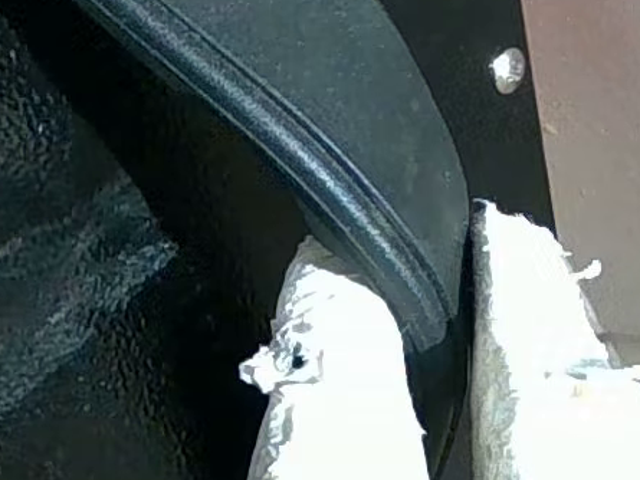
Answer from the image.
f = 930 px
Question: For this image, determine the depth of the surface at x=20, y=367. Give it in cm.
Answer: 13.6

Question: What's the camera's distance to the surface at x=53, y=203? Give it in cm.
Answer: 13.4

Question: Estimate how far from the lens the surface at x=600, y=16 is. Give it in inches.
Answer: 17.3

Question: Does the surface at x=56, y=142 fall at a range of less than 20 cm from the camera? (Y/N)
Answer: Y

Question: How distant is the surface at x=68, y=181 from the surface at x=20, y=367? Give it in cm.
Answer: 2.8

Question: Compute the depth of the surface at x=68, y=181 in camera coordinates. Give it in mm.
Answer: 135

